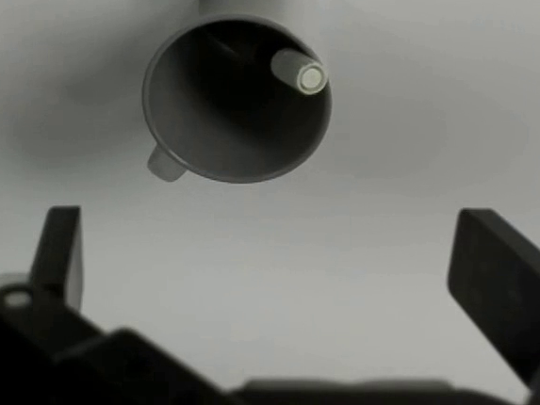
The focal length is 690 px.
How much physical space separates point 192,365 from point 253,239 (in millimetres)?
146

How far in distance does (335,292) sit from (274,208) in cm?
8.5

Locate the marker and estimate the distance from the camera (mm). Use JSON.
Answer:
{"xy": [300, 74], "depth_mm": 280}

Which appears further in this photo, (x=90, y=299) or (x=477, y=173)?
(x=90, y=299)

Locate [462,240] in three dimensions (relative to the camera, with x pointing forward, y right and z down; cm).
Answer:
(16.5, 4.2, 0.8)

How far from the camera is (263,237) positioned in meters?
0.510

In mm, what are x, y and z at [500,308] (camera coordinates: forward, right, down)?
(152, 45, 21)

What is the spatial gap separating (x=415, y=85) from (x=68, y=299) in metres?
0.345

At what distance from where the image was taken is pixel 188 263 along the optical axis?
1.733ft

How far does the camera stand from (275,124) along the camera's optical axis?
35.6 cm

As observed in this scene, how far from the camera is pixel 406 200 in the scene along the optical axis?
1.585ft

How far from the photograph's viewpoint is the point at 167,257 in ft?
1.728

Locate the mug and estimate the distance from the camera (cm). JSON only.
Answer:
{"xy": [210, 139], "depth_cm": 34.5}

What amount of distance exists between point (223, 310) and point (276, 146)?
243 millimetres

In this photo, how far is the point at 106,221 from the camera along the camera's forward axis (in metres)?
0.513

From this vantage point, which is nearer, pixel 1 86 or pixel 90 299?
pixel 1 86

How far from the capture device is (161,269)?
53.4cm

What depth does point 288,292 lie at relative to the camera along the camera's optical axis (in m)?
0.537

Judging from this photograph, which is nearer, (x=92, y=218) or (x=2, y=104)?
(x=2, y=104)
